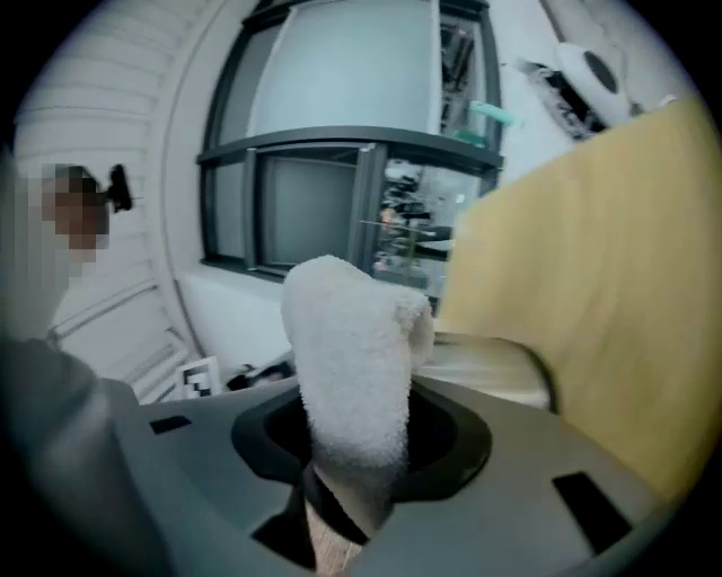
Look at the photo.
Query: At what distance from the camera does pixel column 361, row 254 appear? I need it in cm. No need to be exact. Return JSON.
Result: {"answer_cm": 95}
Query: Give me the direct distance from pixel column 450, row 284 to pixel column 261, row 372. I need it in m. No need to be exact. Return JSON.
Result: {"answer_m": 0.44}
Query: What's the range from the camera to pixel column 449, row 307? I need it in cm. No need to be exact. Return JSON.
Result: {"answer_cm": 41}
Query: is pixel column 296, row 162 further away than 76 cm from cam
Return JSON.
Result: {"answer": true}
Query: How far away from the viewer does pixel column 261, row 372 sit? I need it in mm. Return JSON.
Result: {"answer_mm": 162}
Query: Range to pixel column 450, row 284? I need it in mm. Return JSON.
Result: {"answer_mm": 418}
